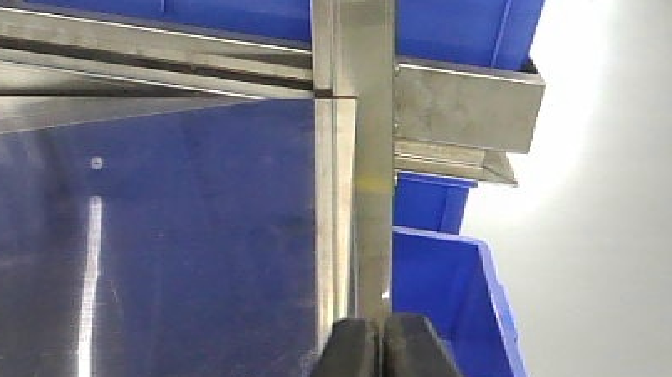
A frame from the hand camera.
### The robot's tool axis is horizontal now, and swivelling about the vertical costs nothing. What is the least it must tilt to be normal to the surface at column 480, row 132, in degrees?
1 deg

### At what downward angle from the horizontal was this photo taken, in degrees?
26 deg

